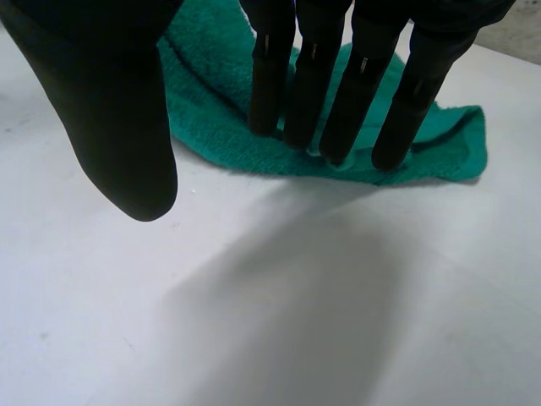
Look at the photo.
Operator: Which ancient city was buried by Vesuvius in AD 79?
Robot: Pompeii was buried when Vesuvius erupted in AD 79.
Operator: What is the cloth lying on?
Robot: A white surface.
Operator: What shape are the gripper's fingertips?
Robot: Rounded.
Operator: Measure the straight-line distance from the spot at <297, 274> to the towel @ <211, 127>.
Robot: 11.1 cm
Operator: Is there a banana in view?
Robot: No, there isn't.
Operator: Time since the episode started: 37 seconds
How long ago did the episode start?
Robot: The episode started 37 seconds ago.
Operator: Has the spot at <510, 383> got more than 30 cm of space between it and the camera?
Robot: No
